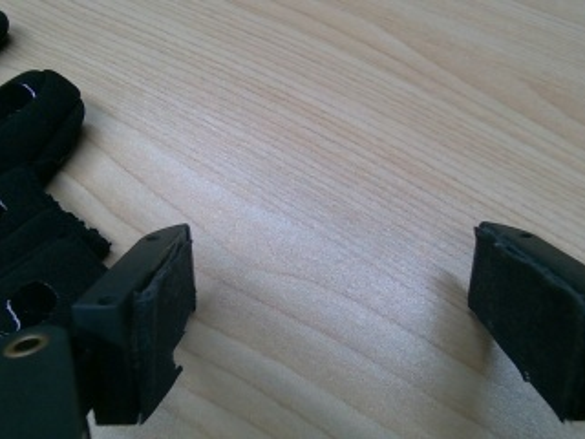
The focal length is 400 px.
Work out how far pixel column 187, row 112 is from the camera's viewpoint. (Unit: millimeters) 141 mm.
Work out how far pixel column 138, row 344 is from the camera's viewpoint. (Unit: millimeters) 62 mm.
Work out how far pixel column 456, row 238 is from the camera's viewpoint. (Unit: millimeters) 116 mm.
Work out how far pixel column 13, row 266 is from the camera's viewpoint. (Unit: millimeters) 99 mm.
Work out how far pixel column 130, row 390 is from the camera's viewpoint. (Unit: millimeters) 62 mm.
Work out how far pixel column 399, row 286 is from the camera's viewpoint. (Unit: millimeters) 108 mm.
